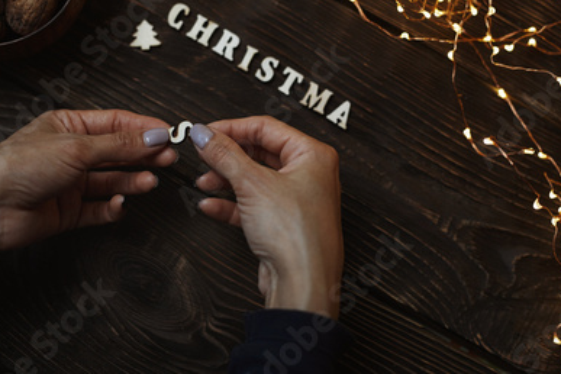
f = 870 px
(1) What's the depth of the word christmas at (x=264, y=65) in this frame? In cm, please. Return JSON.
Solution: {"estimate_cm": 70.5}
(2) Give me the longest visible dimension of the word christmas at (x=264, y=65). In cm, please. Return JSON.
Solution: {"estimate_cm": 16.7}
